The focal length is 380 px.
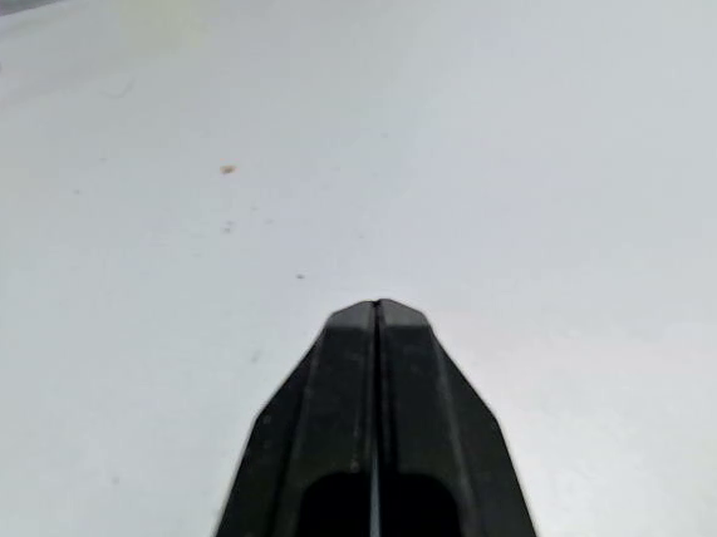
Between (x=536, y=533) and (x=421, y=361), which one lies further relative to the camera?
(x=421, y=361)

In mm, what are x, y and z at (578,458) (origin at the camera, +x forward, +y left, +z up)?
(80, -48, -41)

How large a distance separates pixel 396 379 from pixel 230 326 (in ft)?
0.206

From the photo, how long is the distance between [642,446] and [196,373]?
10.9 cm

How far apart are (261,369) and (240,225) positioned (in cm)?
6.1

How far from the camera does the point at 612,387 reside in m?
0.089

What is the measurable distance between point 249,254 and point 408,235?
0.178ft

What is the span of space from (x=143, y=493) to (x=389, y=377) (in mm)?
63

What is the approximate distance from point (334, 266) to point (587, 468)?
0.274 ft

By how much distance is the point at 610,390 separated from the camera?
8.8 centimetres

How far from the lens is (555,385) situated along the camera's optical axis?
0.090 m

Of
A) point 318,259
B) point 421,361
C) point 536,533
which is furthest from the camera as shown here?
point 318,259

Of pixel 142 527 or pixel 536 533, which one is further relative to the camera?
pixel 142 527

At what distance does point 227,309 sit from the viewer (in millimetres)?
116

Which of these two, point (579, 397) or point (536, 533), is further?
point (579, 397)

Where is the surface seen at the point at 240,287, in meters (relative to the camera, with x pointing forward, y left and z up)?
(0.122, 0.037, -0.006)

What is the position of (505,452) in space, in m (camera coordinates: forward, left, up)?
(0.061, -0.024, -0.031)

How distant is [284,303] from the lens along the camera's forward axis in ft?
0.376

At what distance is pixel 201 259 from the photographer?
0.132m

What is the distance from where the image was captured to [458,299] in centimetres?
10.7

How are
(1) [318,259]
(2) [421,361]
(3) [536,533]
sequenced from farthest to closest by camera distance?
(1) [318,259]
(2) [421,361]
(3) [536,533]

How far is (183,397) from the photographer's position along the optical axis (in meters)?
0.098

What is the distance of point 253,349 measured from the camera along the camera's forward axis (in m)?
0.105
